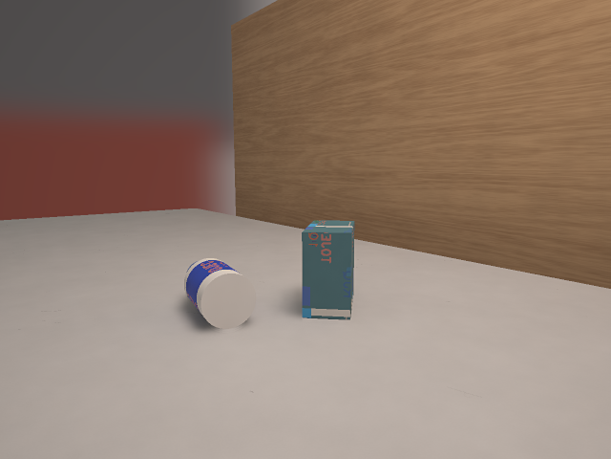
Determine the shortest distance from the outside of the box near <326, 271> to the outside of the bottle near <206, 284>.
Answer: approx. 4.0 cm
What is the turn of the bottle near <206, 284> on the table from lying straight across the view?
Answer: approx. 64°
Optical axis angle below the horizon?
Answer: approx. 8°
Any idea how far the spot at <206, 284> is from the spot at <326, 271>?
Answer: approx. 9.9 cm
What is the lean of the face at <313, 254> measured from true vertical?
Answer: approx. 0°
